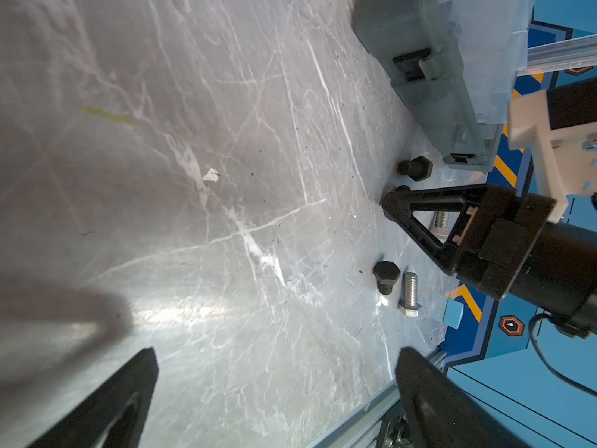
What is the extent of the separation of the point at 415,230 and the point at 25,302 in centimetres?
23.8

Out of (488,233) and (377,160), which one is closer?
(488,233)

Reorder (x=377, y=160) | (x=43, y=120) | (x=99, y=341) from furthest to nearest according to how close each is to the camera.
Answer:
(x=377, y=160), (x=99, y=341), (x=43, y=120)

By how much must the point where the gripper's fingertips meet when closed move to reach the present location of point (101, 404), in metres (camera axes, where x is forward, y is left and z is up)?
(-0.030, 0.045, 0.003)

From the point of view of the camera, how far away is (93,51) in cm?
7.4

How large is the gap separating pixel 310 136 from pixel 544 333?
0.76 metres

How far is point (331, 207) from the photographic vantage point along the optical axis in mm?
189

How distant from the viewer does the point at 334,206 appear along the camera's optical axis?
190 millimetres

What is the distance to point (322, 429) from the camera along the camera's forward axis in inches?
9.91

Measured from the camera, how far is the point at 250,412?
16.7 centimetres

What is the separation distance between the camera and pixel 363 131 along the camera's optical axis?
198 millimetres

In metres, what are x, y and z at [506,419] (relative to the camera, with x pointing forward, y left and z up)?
(0.636, -0.481, -0.424)

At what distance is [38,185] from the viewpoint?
71mm

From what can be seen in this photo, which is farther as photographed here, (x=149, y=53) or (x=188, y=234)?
(x=188, y=234)

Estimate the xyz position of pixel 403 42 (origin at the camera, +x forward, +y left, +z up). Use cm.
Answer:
(16.1, -6.5, 10.6)

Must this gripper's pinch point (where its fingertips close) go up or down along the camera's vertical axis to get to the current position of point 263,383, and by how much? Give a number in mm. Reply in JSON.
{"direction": "down", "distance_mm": 53}

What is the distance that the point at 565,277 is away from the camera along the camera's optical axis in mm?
169

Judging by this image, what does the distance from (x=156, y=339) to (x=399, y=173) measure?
0.25 metres

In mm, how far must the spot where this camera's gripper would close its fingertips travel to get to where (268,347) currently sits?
78

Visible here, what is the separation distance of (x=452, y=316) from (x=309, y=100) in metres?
0.60

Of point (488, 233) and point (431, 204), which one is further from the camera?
point (431, 204)

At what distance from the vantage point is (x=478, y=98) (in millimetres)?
239

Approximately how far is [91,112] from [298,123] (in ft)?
0.33

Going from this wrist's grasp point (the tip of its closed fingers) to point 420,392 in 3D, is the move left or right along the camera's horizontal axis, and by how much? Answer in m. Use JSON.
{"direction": "right", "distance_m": 0.050}

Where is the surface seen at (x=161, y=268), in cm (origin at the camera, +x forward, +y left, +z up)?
(10.4, 6.0, -1.8)

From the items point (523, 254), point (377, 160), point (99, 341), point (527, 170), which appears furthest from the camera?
point (527, 170)
